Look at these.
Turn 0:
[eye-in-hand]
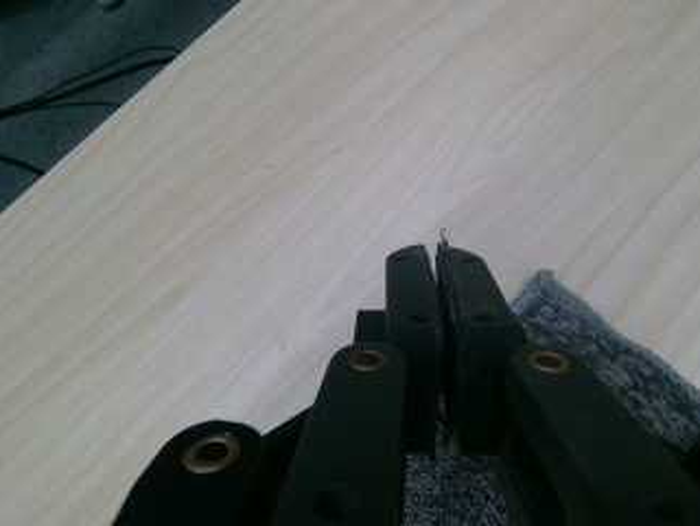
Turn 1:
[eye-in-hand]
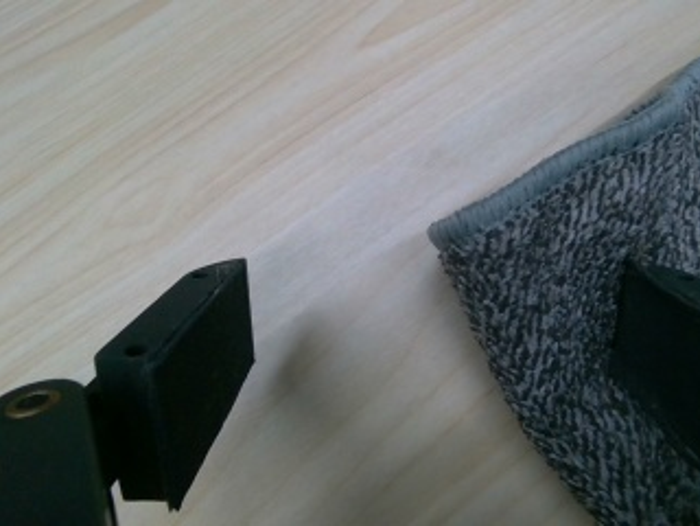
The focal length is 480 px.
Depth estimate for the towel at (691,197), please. 9.0 centimetres.
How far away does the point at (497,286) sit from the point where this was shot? 8.7 centimetres.
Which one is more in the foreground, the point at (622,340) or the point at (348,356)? The point at (622,340).
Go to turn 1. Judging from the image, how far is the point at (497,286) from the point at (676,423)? 3.7 centimetres.
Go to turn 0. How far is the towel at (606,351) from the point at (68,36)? 161.6 centimetres.
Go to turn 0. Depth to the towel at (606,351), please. 15.8 centimetres.
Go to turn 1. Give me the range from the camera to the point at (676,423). 7.2 centimetres.
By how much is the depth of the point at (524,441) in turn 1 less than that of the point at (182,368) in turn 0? 11.1 centimetres.
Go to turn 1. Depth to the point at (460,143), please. 12.0 centimetres.
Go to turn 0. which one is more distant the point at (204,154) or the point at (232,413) The point at (204,154).
